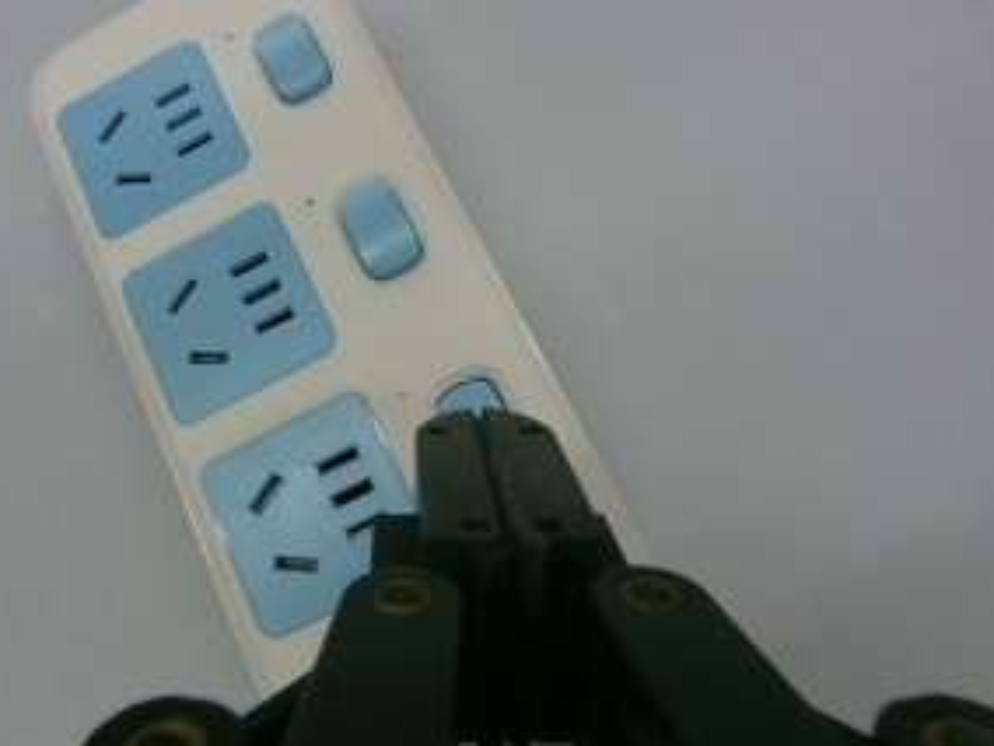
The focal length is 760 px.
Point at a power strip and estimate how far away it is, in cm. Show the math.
Location: (309, 306)
Edge pixels: (141, 384), (482, 248)
Apparent span = √((482 − 141)² + (384 − 248)²) = 367 px
Real span ≈ 6.9 cm
Depth = focal length × real span / apparent span = 760 × 6.9 / 367 = 14.3 cm
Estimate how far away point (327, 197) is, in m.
0.145
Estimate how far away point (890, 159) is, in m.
0.158
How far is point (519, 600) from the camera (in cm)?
8.0
